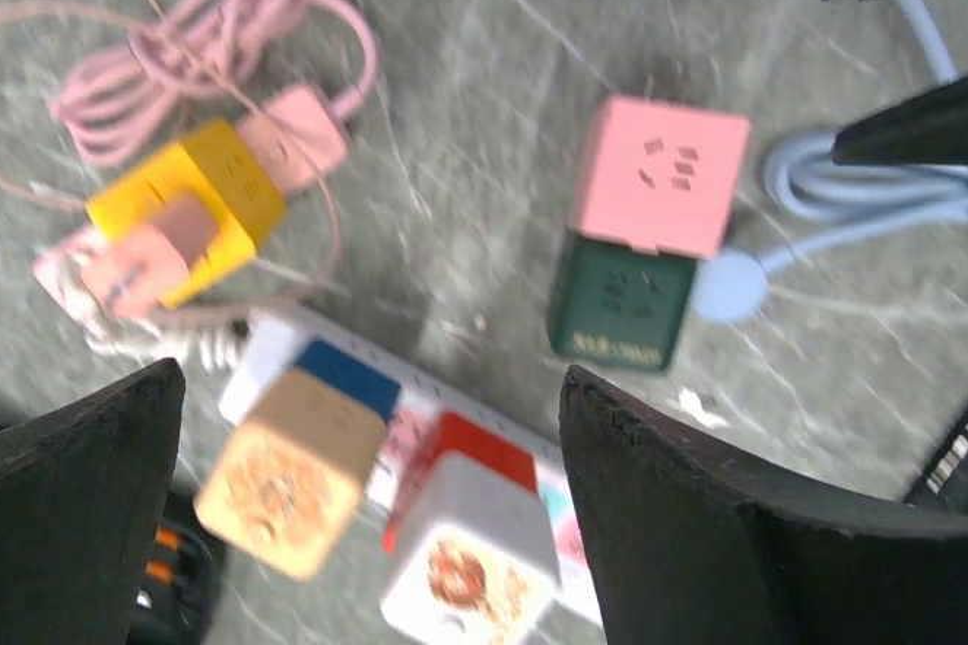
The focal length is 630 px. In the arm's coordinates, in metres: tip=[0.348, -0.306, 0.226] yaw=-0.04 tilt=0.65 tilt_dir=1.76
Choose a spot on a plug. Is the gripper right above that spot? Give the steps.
Plug: at (281, 495)
Spot straight below the gripper: (454, 236)
Gap right in the image ≈ -0.051 m
Gap up in the image ≈ -0.081 m
Image right, in the arm's axes = (cos(yaw), sin(yaw)) = (cos(-0.04), sin(-0.04)) = (0.999, -0.040)
Image up, in the arm's axes = (-sin(yaw), cos(yaw)) = (0.040, 0.999)
Move = gap right * image right + gap up * image up = -0.051 * (0.999, -0.040) + (-0.081) * (0.040, 0.999) = (-0.054, -0.079) m
New position = tip + move = (0.348, -0.306) + (-0.054, -0.079) = (0.294, -0.385) m
Distance to move = sqrt((-0.054)^2 + (-0.079)^2) = 0.096 m
Lined up (within 0.02 m)? 0.096 >= 0.02, so no
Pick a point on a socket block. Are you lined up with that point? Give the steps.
Socket block: at (619, 298)
Spot straight below the gripper: (454, 236)
Gap right in the image ≈ 0.081 m
Gap up in the image ≈ -0.017 m
Image right, in the arm's axes = (cos(yaw), sin(yaw)) = (cos(-0.04), sin(-0.04)) = (0.999, -0.040)
Image up, in the arm's axes = (-sin(yaw), cos(yaw)) = (0.040, 0.999)
Move = gap right * image right + gap up * image up = 0.081 * (0.999, -0.040) + (-0.017) * (0.040, 0.999) = (0.080, -0.020) m
New position = tip + move = (0.348, -0.306) + (0.080, -0.020) = (0.428, -0.326) m
Distance to move = sqrt(0.080^2 + (-0.020)^2) = 0.082 m
Lined up (within 0.02 m)? 0.082 >= 0.02, so no
